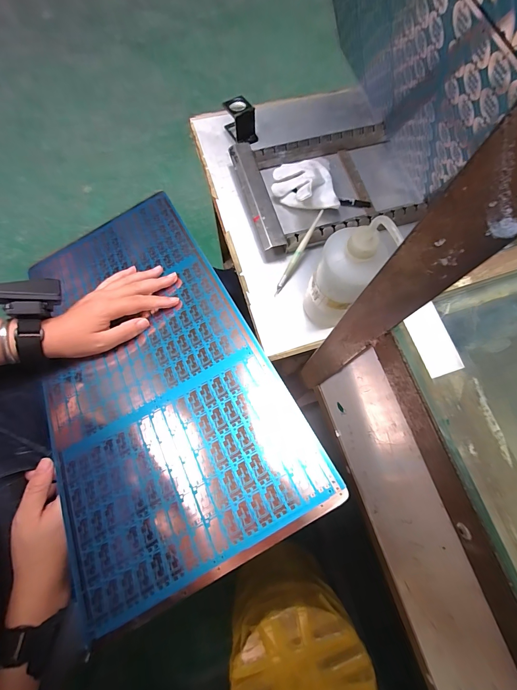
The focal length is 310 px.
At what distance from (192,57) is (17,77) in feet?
2.334

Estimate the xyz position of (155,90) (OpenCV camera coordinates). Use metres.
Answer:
(-0.418, -1.027, 1.268)

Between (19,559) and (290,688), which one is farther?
(290,688)

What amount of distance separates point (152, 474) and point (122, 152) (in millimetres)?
1255

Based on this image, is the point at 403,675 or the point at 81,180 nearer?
the point at 403,675

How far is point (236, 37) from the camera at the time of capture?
1259mm

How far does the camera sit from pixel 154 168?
1.146 metres

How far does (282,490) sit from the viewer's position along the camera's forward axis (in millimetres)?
279

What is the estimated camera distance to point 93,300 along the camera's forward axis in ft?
1.201

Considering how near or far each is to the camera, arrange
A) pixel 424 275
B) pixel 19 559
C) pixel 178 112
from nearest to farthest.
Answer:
1. pixel 424 275
2. pixel 19 559
3. pixel 178 112

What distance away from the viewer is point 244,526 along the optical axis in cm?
27.2

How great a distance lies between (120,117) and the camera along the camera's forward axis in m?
1.176

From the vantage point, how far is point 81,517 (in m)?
0.299

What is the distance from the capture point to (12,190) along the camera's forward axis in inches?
43.87

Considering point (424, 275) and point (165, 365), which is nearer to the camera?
point (424, 275)

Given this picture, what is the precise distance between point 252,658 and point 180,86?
1.760 metres

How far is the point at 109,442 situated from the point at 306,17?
1.684m

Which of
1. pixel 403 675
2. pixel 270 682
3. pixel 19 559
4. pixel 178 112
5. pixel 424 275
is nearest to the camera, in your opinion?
pixel 424 275

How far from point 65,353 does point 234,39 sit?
1538mm

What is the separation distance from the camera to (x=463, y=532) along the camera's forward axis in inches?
5.69

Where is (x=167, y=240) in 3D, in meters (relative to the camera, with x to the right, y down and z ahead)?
(-0.129, -0.148, 0.445)

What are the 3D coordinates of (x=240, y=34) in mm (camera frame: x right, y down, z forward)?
(-72, -1242, 1256)

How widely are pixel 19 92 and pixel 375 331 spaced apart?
1786mm
